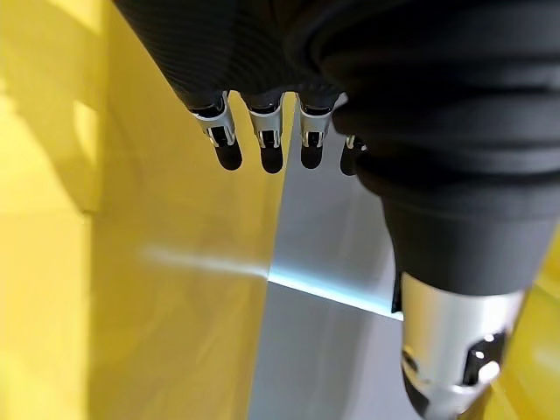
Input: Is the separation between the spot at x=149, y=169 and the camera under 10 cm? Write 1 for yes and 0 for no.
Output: 0
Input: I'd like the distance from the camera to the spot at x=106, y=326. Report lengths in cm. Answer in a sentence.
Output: The range from the camera to the spot at x=106, y=326 is 19.8 cm.
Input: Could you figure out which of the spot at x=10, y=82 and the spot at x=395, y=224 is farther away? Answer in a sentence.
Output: Of the spot at x=10, y=82 and the spot at x=395, y=224, the camera is farther from the spot at x=10, y=82.
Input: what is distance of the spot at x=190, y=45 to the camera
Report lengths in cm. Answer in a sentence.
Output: The picture puts the spot at x=190, y=45 at a depth of 7.3 cm.
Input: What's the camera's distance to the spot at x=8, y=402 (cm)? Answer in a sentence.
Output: The camera is separated from the spot at x=8, y=402 by 15.5 cm.
